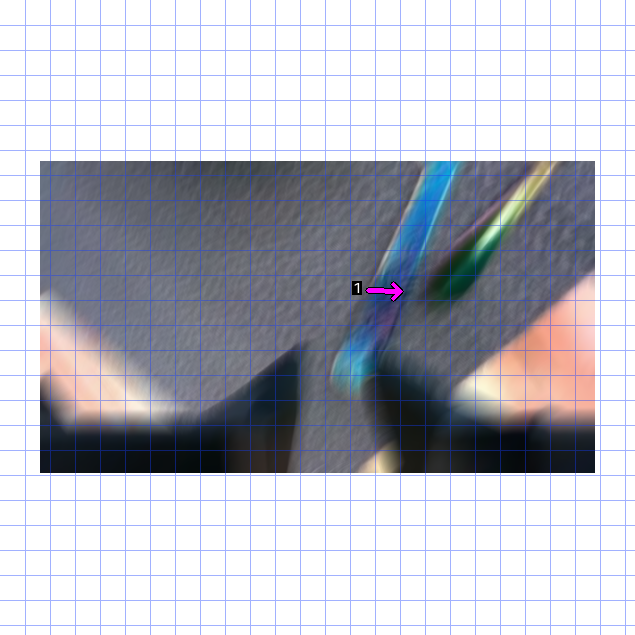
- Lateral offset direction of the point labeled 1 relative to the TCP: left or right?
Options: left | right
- right
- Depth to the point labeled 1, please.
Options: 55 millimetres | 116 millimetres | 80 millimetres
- 116 millimetres
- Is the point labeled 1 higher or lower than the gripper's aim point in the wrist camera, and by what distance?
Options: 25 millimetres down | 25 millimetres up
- 25 millimetres up
